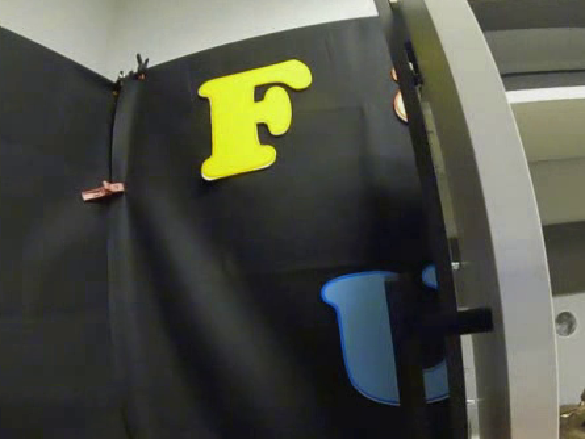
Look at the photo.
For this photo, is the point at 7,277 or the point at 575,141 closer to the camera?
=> point at 575,141
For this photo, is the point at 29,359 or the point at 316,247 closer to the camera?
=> point at 29,359
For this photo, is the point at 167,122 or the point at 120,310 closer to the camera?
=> point at 120,310
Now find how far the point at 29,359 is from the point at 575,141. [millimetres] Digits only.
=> 995
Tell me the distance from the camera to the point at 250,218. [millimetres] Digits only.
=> 935
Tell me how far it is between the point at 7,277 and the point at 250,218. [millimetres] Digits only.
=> 539
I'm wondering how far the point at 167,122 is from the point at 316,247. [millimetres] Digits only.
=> 548
